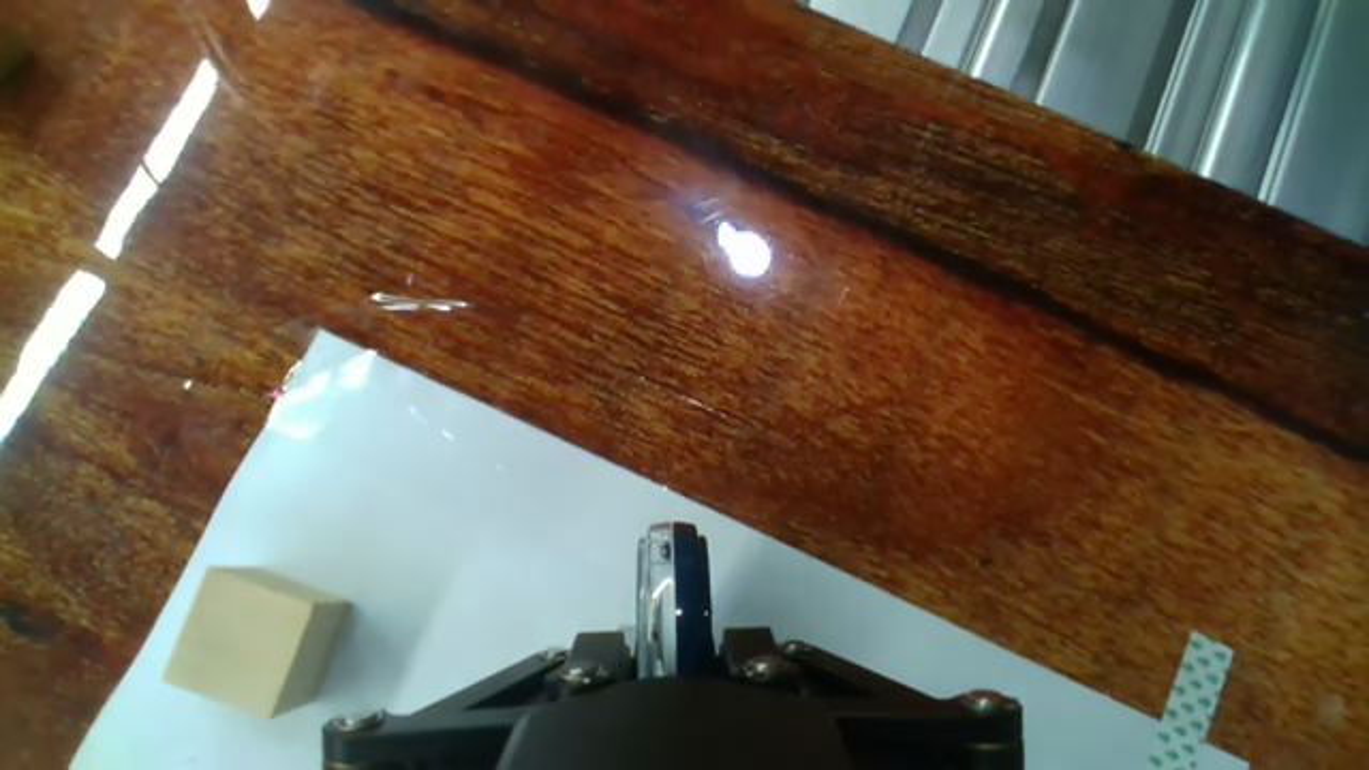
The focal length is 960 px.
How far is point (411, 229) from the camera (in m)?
0.300
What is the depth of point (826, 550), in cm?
28.4
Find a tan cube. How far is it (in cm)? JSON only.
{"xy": [264, 623], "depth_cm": 24.8}
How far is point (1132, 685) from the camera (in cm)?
27.9
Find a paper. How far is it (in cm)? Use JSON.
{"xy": [407, 499], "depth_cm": 28.4}
